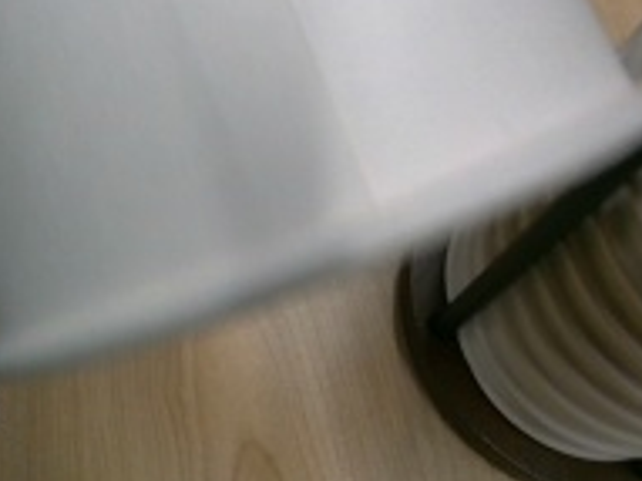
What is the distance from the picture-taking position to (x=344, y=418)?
20.5cm

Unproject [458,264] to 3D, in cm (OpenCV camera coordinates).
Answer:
(3.7, 0.6, 20.2)

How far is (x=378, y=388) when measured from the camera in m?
0.209

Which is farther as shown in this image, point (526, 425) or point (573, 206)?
point (526, 425)

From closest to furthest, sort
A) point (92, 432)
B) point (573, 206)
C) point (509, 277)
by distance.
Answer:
1. point (573, 206)
2. point (509, 277)
3. point (92, 432)

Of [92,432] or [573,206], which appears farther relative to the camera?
[92,432]

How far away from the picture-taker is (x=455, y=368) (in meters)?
0.204

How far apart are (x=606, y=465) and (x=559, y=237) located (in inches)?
3.66

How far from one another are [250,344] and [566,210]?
0.103 meters

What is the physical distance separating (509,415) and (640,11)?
0.569ft

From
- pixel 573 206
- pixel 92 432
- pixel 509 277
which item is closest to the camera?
pixel 573 206

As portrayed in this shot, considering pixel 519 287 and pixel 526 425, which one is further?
pixel 526 425

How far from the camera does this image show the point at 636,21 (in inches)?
11.04

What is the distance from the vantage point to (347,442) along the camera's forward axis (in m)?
0.202

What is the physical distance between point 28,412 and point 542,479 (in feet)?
0.453

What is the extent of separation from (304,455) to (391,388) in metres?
0.031

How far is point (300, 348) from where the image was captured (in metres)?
0.209

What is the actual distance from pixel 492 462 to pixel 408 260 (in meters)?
0.061

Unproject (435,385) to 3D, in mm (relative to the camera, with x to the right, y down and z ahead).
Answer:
(31, 40, 205)

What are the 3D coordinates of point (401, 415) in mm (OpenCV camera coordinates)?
(22, 49, 208)

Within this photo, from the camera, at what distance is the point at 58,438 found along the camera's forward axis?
0.614 feet

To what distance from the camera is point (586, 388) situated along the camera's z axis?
0.162m

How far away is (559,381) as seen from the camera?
168 mm
